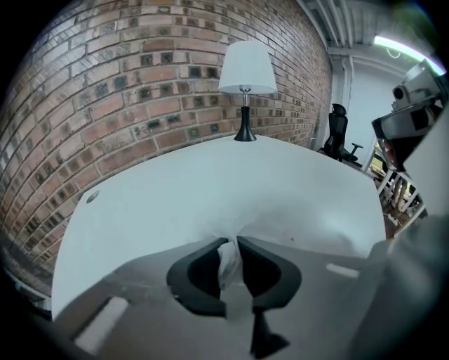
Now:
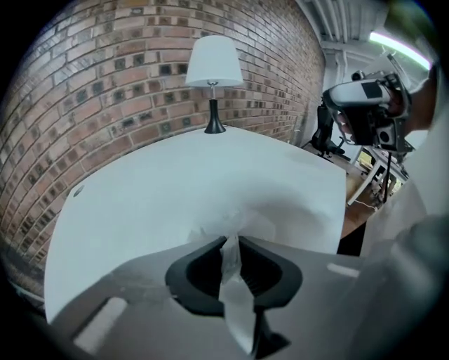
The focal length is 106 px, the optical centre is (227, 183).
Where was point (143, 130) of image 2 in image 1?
[170, 134]
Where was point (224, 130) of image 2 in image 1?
[254, 138]
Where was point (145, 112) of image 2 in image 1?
[173, 114]
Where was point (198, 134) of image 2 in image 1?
[228, 141]
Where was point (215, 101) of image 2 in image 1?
[247, 108]
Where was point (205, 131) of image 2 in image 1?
[235, 138]
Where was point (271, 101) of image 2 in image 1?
[290, 110]
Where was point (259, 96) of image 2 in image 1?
[280, 105]
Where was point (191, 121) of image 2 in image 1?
[219, 128]
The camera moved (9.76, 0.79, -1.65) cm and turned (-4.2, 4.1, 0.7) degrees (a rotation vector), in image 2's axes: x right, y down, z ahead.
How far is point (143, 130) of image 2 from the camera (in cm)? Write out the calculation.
Same point in image 1: (170, 134)
Lens distortion: too large to triangulate
Depth by eye ≈ 33.4 cm
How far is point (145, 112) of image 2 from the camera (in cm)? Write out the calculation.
Same point in image 1: (173, 114)
Lens distortion: too large to triangulate
Depth by eye ≈ 30.3 cm
